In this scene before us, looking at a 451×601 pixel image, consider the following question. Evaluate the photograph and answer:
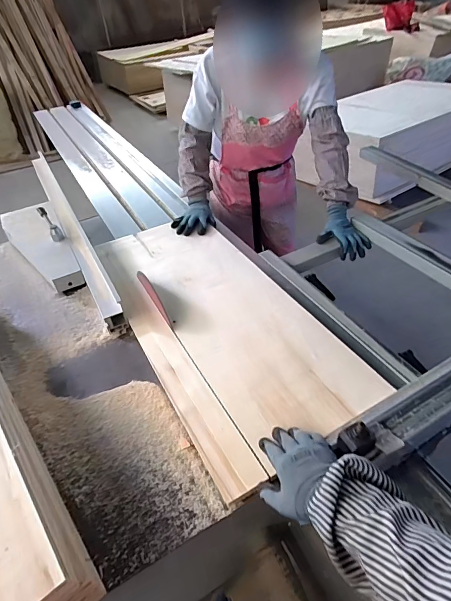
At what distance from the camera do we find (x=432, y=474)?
2.024 feet

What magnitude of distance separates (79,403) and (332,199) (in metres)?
0.85

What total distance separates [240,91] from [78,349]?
2.666 ft

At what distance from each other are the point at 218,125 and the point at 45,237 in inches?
23.37

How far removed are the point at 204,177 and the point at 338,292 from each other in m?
0.85

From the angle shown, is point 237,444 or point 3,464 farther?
point 237,444

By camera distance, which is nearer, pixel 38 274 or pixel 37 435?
pixel 37 435

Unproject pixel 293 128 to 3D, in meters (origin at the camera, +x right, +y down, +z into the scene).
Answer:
(0.203, -0.514, 1.119)

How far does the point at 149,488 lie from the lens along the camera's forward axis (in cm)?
56.5

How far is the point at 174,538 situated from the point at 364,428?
0.30 metres

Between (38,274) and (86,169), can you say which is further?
(86,169)

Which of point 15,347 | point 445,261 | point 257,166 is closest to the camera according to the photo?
point 15,347

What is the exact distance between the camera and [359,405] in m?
0.62

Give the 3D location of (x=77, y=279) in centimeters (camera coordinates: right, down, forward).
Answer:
(-35.7, -5.0, 90.3)

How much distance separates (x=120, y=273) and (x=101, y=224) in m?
0.27

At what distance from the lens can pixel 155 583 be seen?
1.03 meters

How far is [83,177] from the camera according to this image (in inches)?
54.29

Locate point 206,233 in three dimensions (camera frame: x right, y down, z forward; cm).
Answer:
(-5.4, -18.7, 104.3)

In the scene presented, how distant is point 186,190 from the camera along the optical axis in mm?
1113

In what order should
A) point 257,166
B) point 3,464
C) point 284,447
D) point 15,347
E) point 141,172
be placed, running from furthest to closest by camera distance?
point 141,172 → point 257,166 → point 15,347 → point 284,447 → point 3,464

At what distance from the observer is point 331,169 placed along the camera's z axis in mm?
1075

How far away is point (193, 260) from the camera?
0.95m

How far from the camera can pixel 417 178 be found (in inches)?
51.71
